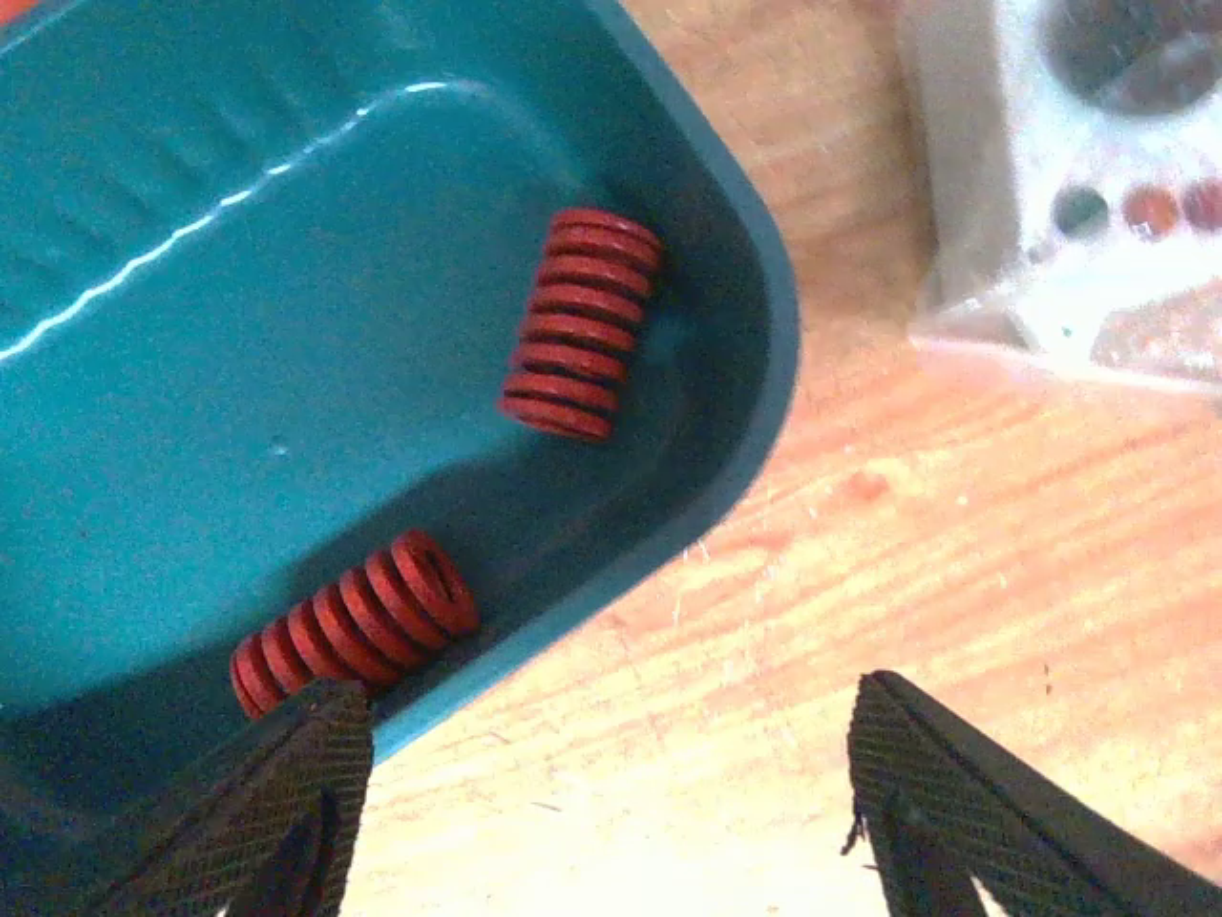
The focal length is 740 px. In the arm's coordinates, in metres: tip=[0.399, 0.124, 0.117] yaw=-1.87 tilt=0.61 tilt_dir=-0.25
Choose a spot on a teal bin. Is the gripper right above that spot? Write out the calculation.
Teal bin: pixel (174, 325)
Going straight down, the gripper lands at: (631, 634)
Offset right in the image ≈ -0.127 m
Offset up in the image ≈ 0.085 m
Image right, in the arm's axes = (cos(yaw), sin(yaw)) = (cos(-1.87), sin(-1.87)) = (-0.295, -0.956)
Image up, in the arm's axes = (-sin(yaw), cos(yaw)) = (0.956, -0.295)
Move = offset right * image right + offset up * image up = -0.127 * (-0.295, -0.956) + 0.085 * (0.956, -0.295) = (0.119, 0.096) m
New position = tip + move = (0.399, 0.124) + (0.119, 0.096) = (0.518, 0.220) m
Length of the move = sqrt(0.119^2 + 0.096^2) = 0.153 m
Lined up (within 0.02 m)? 0.153 >= 0.02, so no
